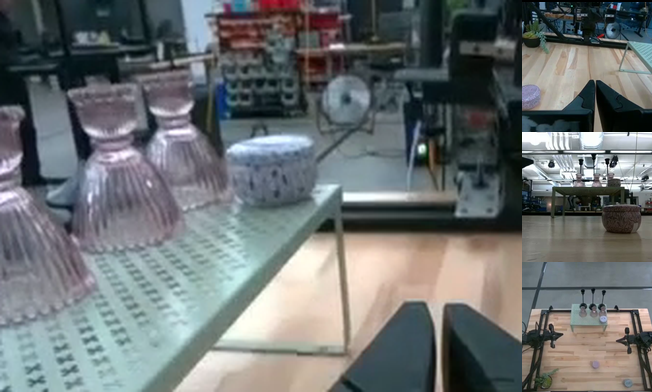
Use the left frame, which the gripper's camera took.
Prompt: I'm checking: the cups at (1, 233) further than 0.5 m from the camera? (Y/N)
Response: N.

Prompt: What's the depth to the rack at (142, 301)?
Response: 0.316 m.

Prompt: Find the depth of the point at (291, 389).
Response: 0.482 m.

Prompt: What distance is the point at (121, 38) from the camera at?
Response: 3.978 m.

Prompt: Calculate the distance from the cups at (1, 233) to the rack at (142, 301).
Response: 0.070 m.

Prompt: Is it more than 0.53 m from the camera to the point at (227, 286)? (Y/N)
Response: N.

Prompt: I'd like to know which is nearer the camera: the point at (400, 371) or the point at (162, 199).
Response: The point at (400, 371).

